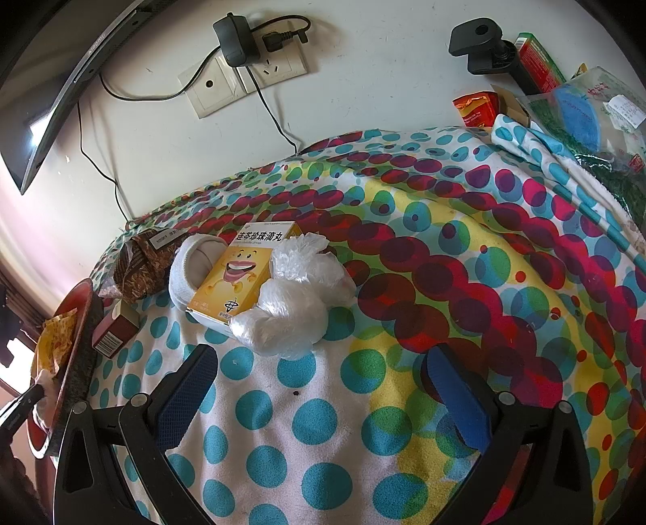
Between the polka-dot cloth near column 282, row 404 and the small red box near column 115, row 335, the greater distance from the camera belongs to the small red box.
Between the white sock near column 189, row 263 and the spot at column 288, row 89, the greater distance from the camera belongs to the spot at column 288, row 89.
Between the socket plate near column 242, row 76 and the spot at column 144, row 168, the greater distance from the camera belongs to the spot at column 144, row 168.
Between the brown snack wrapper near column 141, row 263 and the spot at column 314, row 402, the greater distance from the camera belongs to the brown snack wrapper near column 141, row 263.
